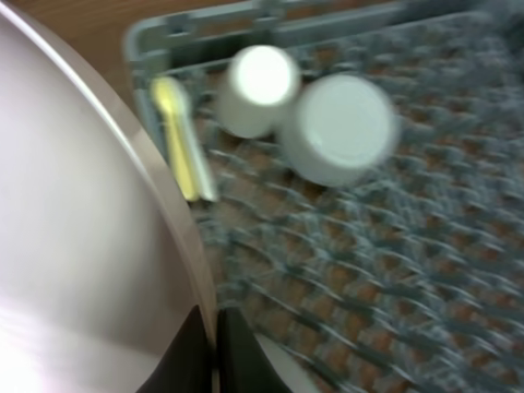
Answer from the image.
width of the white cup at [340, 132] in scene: 115mm
